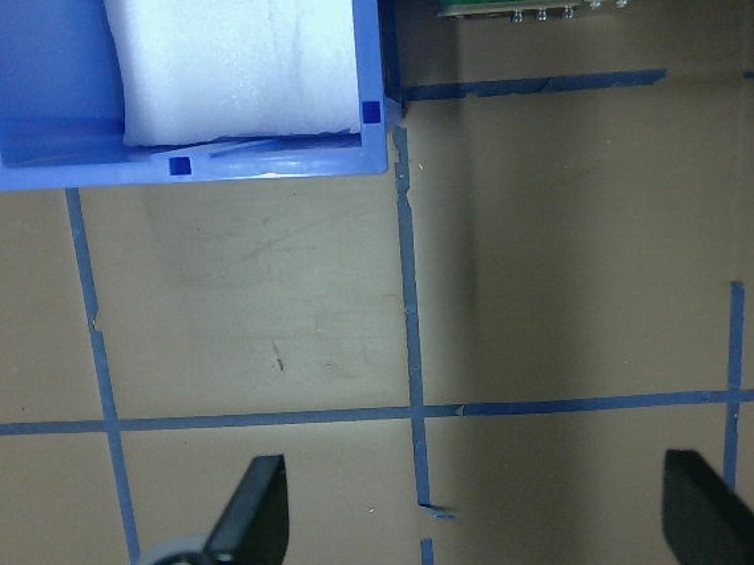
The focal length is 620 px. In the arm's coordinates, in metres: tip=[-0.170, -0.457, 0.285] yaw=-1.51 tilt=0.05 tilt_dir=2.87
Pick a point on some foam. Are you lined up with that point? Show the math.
Foam: pixel (230, 19)
Where the gripper would land: (448, 261)
Error right in the picture ~ -0.136 m
Error up in the picture ~ 0.166 m
Picture right, in the arm's axes = (cos(yaw), sin(yaw)) = (cos(-1.51), sin(-1.51)) = (0.061, -0.998)
Picture up, in the arm's axes = (-sin(yaw), cos(yaw)) = (0.998, 0.061)
Move = error right * picture right + error up * picture up = -0.136 * (0.061, -0.998) + 0.166 * (0.998, 0.061) = (0.157, 0.146) m
New position = tip + move = (-0.170, -0.457) + (0.157, 0.146) = (-0.013, -0.311) m
Distance to move = sqrt(0.157**2 + 0.146**2) = 0.214 m
Lined up (within 0.02 m)? 0.214 >= 0.02, so no
